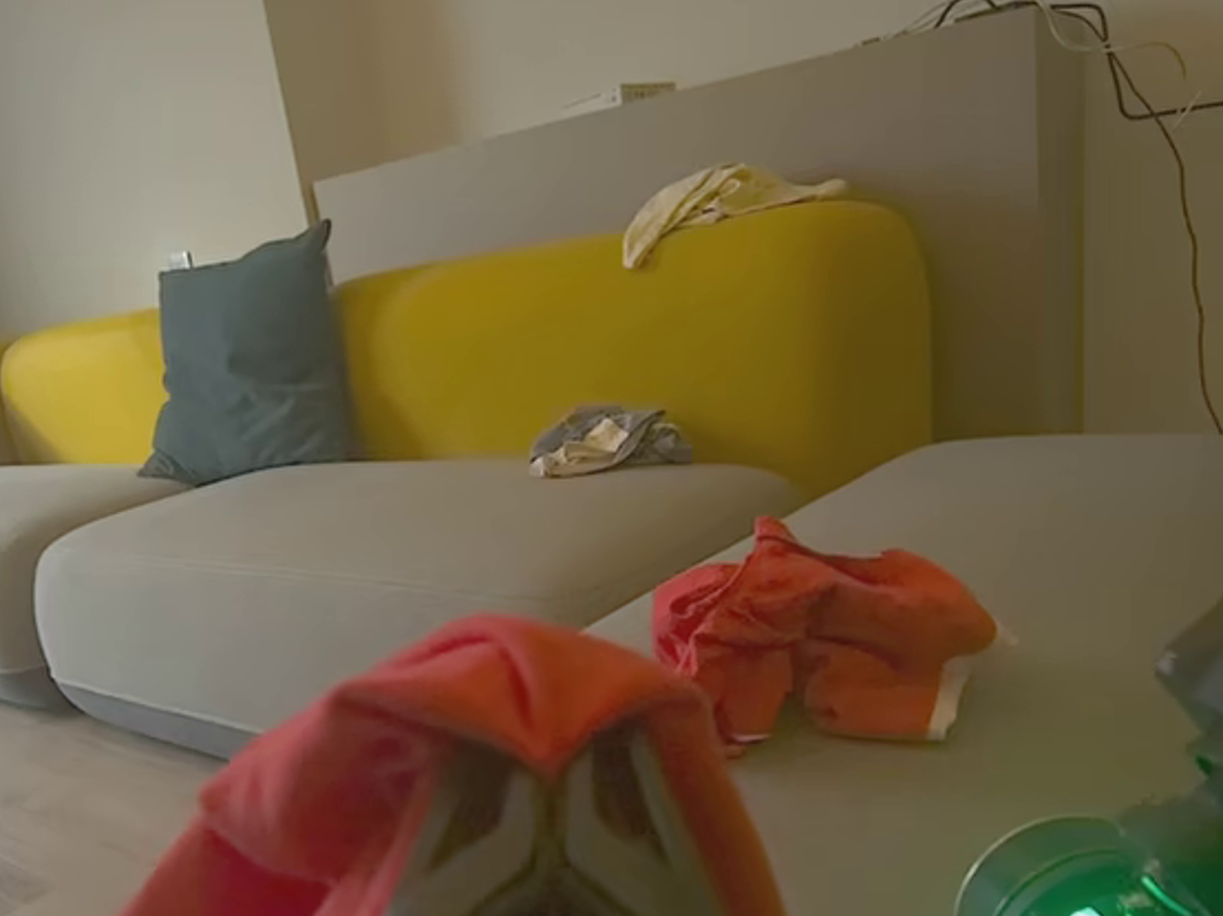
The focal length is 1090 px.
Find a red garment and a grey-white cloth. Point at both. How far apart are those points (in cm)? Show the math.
Red garment: pixel (848, 623), depth ≈ 60.5 cm
Grey-white cloth: pixel (614, 435), depth ≈ 139.7 cm
Offset in the image plane ≈ 23.0 cm
Depth offset = 139.7 − 60.5 = 79.2 cm
Straight-line distance = √(offset in the image plane² + depth offset²) = √(23.0² + 79.2²) = 82.5 cm
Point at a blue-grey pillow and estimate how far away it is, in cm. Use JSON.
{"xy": [250, 336], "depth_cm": 189.9}
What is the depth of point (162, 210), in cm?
260.1
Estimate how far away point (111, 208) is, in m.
2.71
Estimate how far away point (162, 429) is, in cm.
203.8
